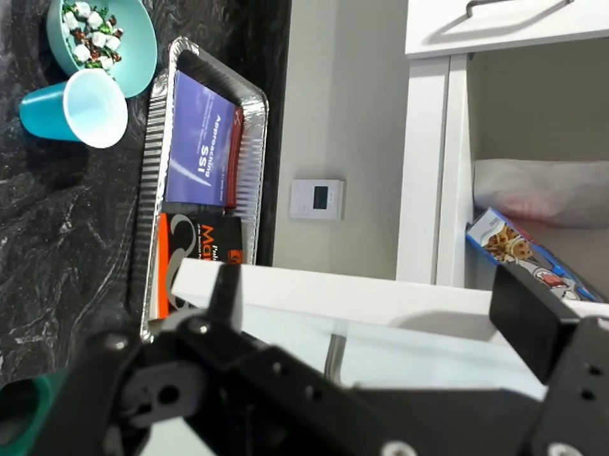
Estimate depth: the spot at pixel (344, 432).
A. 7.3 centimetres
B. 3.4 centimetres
A. 7.3 centimetres
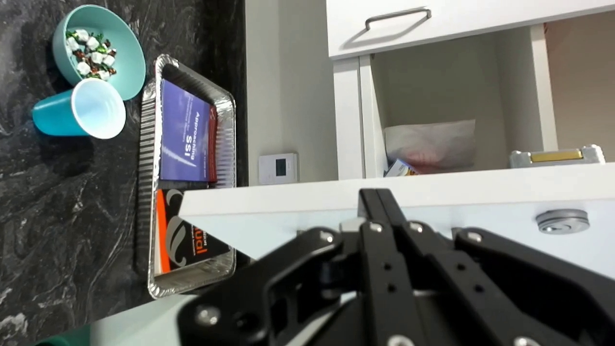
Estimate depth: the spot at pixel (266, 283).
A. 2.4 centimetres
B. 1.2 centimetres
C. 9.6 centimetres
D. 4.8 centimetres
C. 9.6 centimetres
